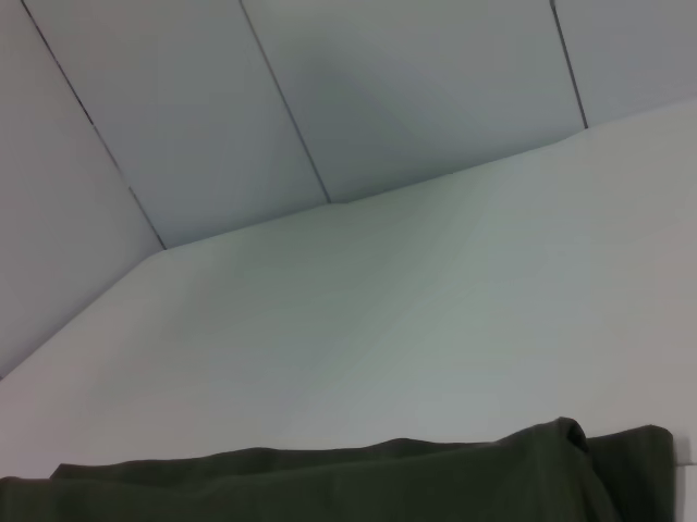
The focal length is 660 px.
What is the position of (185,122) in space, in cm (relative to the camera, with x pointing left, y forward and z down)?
(27.4, 107.4, -22.9)

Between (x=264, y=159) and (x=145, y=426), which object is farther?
(x=264, y=159)

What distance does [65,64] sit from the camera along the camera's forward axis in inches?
43.13

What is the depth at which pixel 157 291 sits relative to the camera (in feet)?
3.290

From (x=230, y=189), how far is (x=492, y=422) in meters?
0.771

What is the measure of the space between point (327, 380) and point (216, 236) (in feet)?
2.119

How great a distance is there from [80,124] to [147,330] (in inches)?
17.75

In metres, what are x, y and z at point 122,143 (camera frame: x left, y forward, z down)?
(0.397, 1.134, -0.206)

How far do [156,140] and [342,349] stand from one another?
660mm

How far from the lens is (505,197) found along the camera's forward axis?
2.568ft

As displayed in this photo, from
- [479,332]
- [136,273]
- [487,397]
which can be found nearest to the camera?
[487,397]

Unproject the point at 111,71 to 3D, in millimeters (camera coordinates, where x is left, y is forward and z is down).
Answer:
(392, 1073, -310)

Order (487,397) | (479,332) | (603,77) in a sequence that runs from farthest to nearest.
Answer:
(603,77)
(479,332)
(487,397)

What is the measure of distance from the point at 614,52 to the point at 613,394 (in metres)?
0.559

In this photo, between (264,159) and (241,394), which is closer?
(241,394)

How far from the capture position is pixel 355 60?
3.060 feet

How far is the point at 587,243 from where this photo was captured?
1.979ft

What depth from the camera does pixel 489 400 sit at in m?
0.455

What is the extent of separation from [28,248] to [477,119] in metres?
0.692

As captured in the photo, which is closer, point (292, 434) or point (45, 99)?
point (292, 434)

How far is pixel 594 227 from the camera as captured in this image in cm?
62.5

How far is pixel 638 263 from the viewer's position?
1.761ft

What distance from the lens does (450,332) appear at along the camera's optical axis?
558 mm
